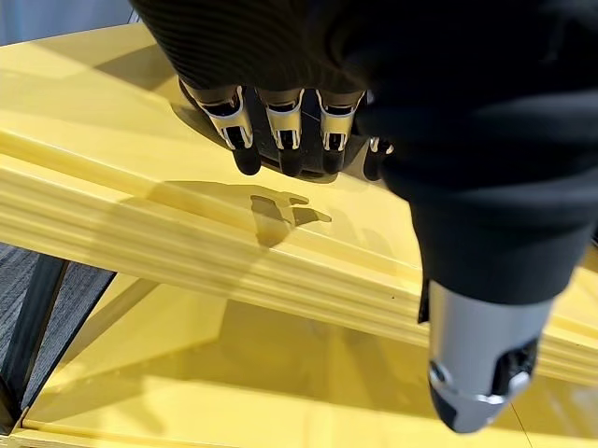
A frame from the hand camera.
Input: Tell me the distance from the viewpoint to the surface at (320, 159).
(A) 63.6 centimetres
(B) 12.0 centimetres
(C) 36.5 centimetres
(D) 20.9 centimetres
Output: (D) 20.9 centimetres
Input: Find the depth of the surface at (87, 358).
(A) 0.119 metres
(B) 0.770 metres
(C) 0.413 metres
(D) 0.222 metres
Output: (C) 0.413 metres
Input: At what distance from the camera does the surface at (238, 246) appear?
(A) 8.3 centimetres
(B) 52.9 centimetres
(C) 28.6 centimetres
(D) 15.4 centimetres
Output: (D) 15.4 centimetres
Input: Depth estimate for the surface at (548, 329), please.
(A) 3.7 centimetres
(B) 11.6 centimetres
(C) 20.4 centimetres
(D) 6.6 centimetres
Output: (C) 20.4 centimetres
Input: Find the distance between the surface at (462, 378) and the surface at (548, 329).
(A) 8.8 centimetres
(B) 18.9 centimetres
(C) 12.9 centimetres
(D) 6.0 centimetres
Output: (B) 18.9 centimetres
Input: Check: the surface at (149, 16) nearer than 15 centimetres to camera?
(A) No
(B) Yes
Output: (B) Yes
